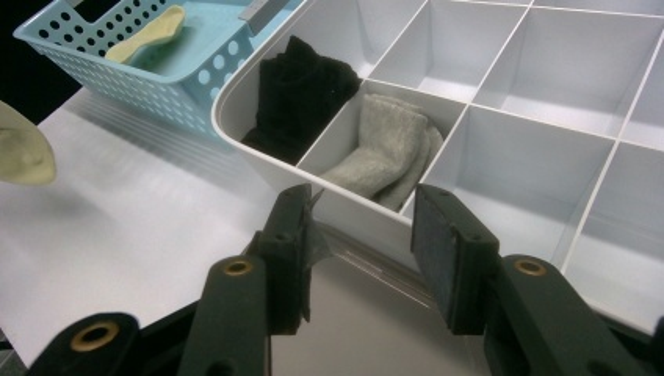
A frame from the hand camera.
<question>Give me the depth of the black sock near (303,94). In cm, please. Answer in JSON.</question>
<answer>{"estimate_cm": 17.6}</answer>
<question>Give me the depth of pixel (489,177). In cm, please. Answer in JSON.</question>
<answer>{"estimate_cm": 19.8}</answer>
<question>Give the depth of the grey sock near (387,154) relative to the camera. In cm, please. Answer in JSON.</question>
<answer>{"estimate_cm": 17.4}</answer>
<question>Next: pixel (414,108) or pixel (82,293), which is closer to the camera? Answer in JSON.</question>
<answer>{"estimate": "pixel (414,108)"}</answer>
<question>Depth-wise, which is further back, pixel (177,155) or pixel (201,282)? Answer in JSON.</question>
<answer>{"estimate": "pixel (177,155)"}</answer>
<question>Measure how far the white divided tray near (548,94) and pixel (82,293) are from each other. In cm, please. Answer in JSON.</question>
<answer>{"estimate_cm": 34.8}</answer>
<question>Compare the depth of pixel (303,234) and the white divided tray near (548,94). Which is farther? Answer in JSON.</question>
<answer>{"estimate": "white divided tray near (548,94)"}</answer>
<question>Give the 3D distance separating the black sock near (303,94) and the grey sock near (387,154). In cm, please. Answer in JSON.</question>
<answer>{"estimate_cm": 5.3}</answer>
